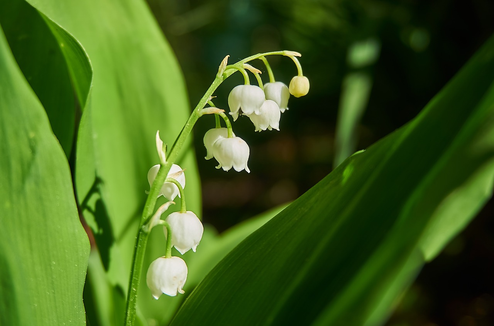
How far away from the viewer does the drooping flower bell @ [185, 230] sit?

9.8 centimetres

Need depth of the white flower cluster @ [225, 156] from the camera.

10.0 centimetres

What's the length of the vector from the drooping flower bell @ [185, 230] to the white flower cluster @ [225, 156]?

1.5 centimetres

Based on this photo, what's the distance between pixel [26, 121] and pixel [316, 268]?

5.1 centimetres

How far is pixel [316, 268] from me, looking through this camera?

9.0 centimetres

